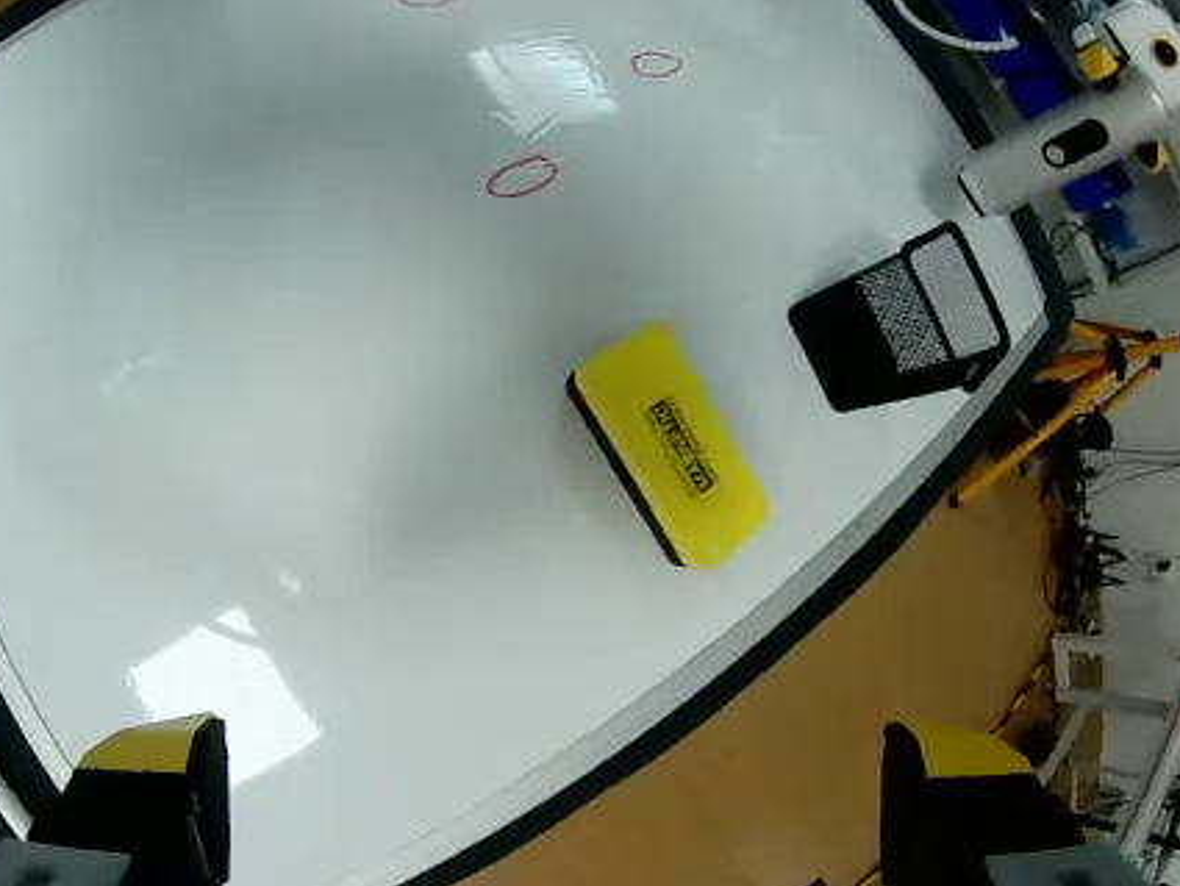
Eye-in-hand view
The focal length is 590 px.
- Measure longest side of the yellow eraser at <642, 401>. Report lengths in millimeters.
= 108
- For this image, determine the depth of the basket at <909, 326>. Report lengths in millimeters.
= 248
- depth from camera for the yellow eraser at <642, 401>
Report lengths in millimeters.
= 255
